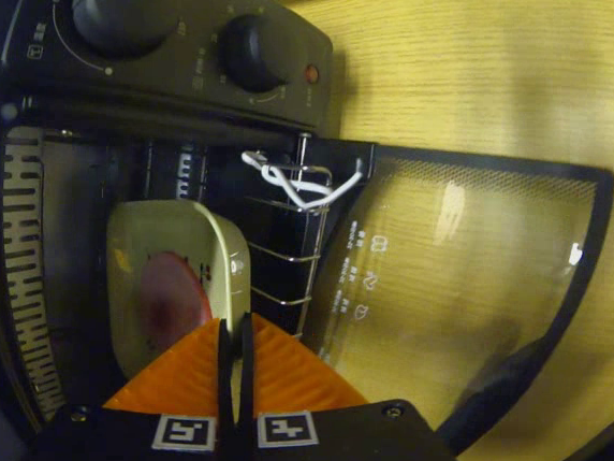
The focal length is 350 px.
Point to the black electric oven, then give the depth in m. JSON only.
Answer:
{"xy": [173, 42], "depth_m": 0.097}

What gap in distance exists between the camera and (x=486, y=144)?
15.4 centimetres

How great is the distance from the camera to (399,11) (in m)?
0.16

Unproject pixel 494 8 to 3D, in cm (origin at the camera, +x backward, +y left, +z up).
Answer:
(-12.8, -11.3, 12.4)

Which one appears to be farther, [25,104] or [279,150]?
[279,150]

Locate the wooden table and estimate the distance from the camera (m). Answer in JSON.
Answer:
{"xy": [506, 53], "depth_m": 0.134}

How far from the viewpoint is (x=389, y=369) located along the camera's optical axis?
0.20 meters

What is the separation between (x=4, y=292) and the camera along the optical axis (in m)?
0.08

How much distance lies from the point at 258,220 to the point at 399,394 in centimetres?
16.2

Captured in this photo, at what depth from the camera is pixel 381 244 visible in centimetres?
19.9

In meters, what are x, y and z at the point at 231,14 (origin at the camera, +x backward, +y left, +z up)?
(-0.112, 0.027, 0.100)

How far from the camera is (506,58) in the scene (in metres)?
0.14

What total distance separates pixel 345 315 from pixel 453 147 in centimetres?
13.2

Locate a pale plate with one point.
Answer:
(184, 235)

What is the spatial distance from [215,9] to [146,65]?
0.04m

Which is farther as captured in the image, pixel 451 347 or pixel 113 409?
pixel 451 347

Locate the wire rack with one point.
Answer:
(290, 246)

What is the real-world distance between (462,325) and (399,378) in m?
0.06

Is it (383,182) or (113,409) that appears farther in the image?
(383,182)

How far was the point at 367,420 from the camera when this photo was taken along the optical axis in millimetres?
72

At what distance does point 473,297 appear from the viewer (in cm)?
17.0
